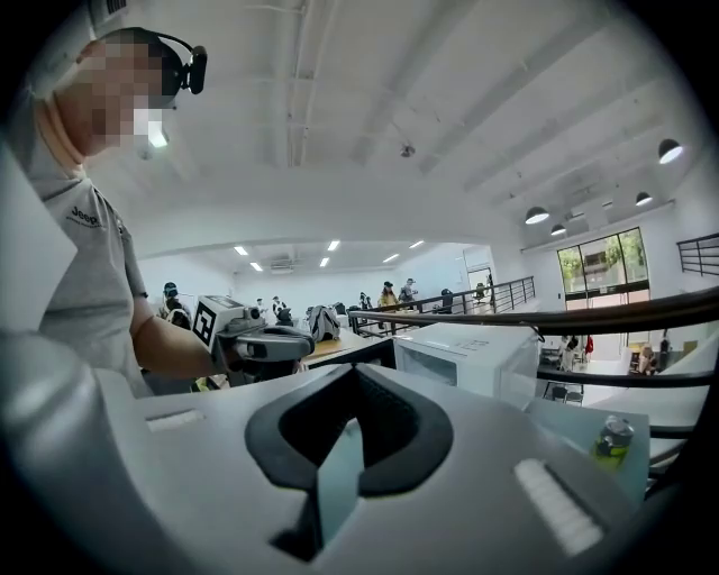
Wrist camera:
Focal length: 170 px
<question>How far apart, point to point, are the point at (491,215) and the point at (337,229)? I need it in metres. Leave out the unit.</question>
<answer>4.559</answer>
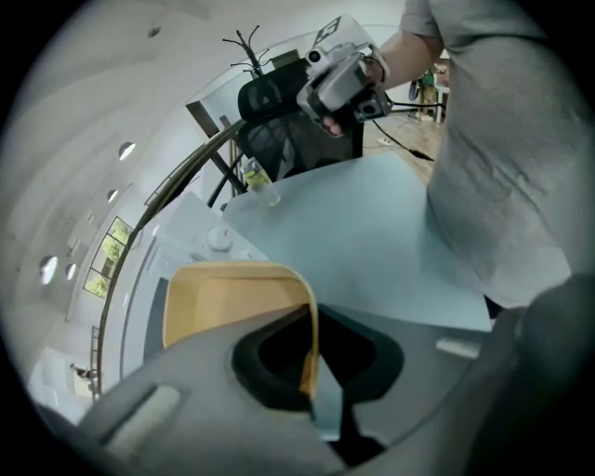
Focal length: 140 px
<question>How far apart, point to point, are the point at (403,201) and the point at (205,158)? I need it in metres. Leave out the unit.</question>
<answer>0.948</answer>
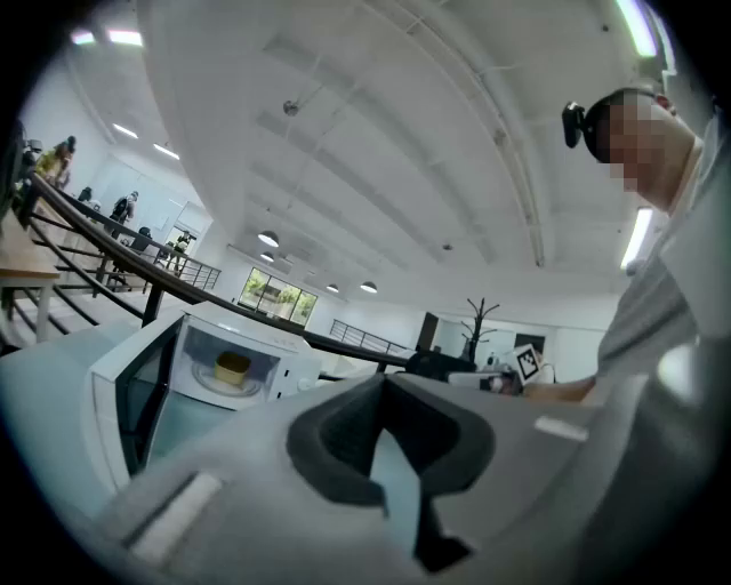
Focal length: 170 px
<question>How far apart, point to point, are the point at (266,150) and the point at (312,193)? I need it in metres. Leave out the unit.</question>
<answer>1.398</answer>
